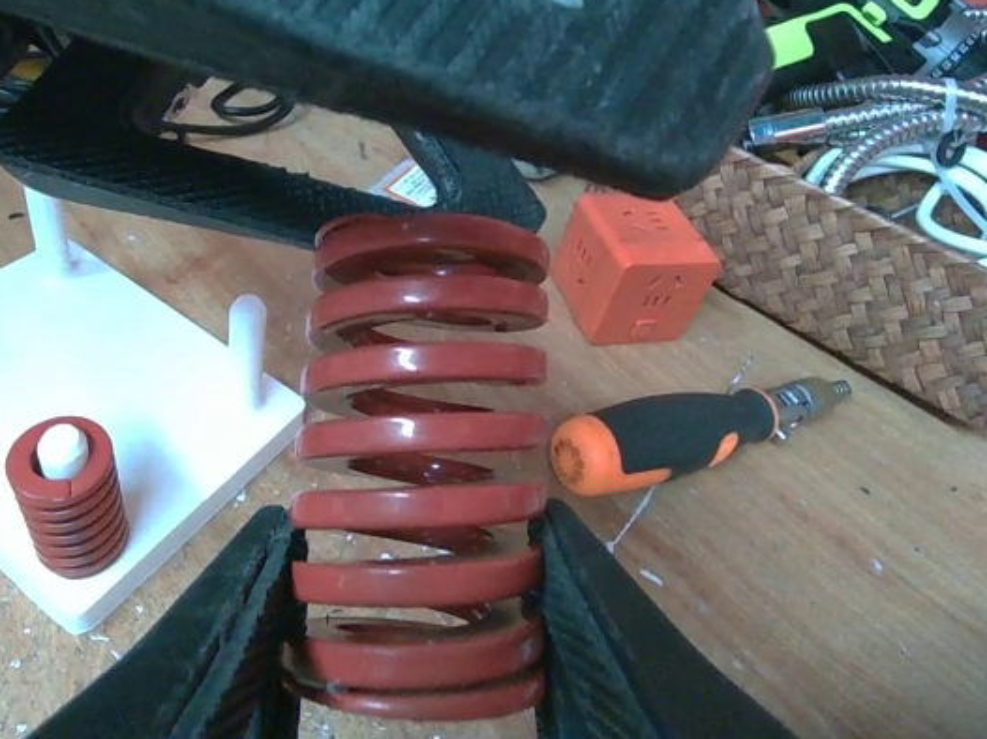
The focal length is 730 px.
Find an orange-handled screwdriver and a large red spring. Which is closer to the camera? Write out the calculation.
Orange-handled screwdriver: at (680, 430), depth ~ 31.3 cm
Large red spring: at (421, 458), depth ~ 7.8 cm
Comparison: 7.8 < 31.3
Answer: large red spring
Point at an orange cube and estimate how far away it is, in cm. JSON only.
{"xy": [642, 267], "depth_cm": 35.8}
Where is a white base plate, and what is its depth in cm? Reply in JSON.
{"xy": [98, 374], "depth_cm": 30.7}
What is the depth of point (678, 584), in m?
0.30
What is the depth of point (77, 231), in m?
0.39
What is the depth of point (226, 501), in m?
0.29
